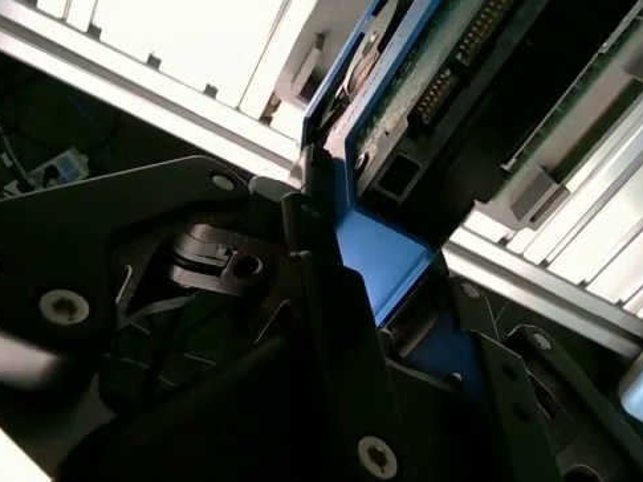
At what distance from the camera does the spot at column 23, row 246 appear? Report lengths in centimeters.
That's 7.3 cm.
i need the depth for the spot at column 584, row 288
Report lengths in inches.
16.6 in or so.
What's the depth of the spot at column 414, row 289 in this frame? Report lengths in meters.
I'd say 0.135 m.
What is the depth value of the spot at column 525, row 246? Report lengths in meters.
Maybe 0.401 m.
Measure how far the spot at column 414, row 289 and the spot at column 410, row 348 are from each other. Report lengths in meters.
Looks like 0.016 m.
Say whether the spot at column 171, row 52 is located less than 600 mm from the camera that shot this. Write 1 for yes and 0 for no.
1
